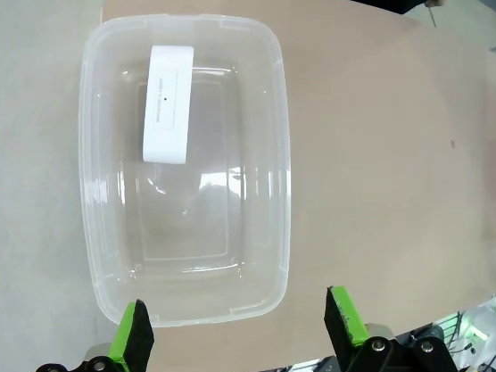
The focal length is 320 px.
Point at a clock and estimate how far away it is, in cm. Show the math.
Position in the image: (168, 103)
Endpoints: (146, 102), (189, 105)
Size in pixels = √((189 - 146)² + (105 - 102)²) = 43 px
Physical size ≈ 4.6 cm
Depth = focal length · physical size / size in pixels = 320 · 4.6 / 43 = 34.2 cm
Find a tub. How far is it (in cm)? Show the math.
Position in the image: (278, 171)
Endpoints: (79, 171), (289, 171)
Size in pixels = 289 - 79 = 210 px
Physical size ≈ 21.2 cm
Depth = focal length · physical size / size in pixels = 320 · 21.2 / 210 = 32.3 cm
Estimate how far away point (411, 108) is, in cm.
46.8
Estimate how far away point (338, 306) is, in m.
0.116
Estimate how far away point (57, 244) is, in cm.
39.7
